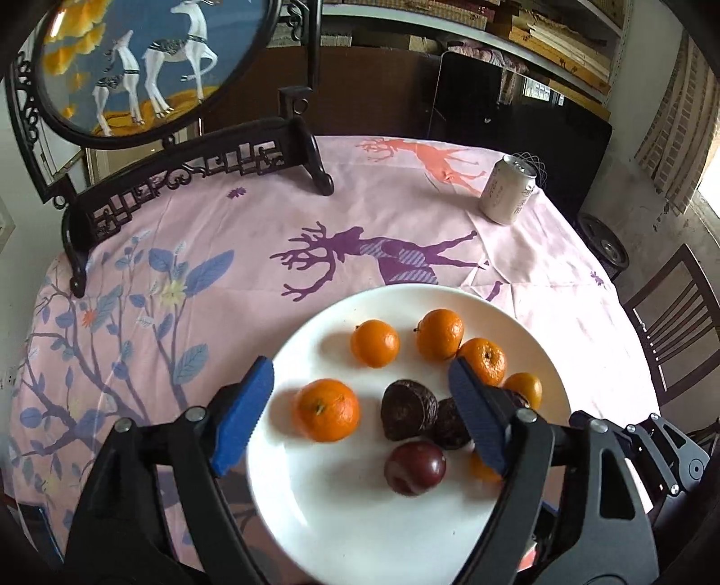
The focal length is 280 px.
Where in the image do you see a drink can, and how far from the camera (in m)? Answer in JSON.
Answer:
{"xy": [509, 189], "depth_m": 0.312}

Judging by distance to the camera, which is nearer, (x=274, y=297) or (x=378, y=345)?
(x=378, y=345)

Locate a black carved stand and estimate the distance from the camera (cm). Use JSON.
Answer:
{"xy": [180, 176], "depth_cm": 28.7}

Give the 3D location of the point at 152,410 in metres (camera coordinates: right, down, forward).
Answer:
(-0.175, 0.105, 0.167)

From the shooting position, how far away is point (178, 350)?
7.97 inches

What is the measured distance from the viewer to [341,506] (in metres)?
0.145

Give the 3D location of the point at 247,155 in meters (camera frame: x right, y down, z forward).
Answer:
(-0.155, -0.179, 0.329)

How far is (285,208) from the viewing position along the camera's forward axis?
12.73 inches

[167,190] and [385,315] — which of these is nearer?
[385,315]

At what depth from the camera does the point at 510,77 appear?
159.8 cm

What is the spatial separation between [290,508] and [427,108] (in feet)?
3.658

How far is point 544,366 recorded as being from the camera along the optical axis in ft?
0.650

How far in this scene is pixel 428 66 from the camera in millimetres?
728

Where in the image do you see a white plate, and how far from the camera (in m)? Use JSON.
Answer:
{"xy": [315, 518], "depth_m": 0.134}

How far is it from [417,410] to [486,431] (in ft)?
0.331

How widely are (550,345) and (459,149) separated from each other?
427mm

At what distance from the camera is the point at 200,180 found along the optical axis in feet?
1.151

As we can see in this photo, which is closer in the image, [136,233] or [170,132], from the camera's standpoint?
[170,132]

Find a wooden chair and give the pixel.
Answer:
(675, 324)

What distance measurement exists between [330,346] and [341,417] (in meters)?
0.060

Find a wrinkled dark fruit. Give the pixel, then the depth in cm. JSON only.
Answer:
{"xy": [408, 408], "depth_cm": 16.9}

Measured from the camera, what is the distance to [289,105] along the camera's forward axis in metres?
0.295
